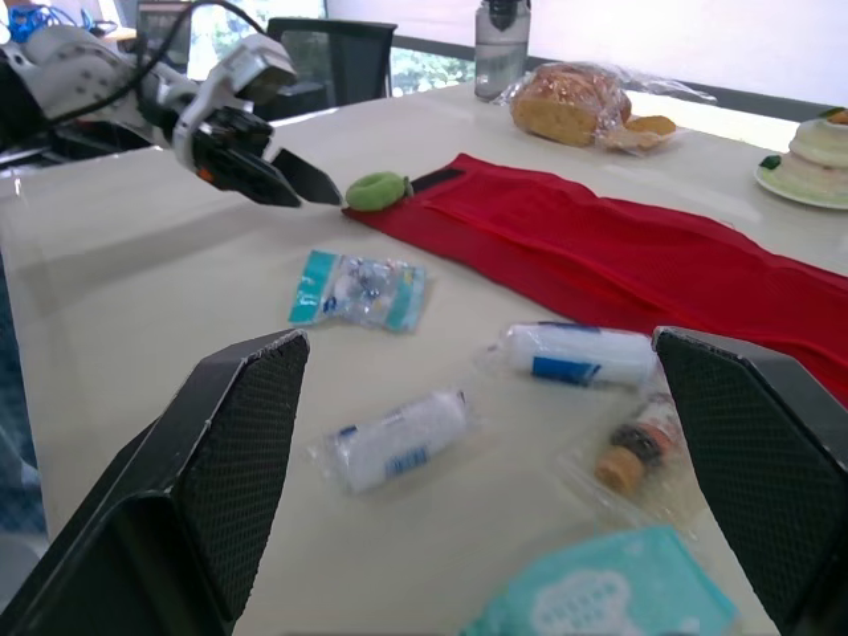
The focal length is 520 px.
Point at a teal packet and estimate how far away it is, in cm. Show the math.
Position in the image: (366, 292)
Edges: (298, 286), (421, 302)
Span in the image = sqrt((421 - 298)^2 + (302 - 286)^2) = 124 px
Real span: about 9.0 cm
Depth = focal length * real span / span in the image = 520 * 9.0 / 124 = 37.7 cm
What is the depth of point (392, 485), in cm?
25.2
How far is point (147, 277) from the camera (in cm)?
41.4
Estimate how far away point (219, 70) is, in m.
0.395
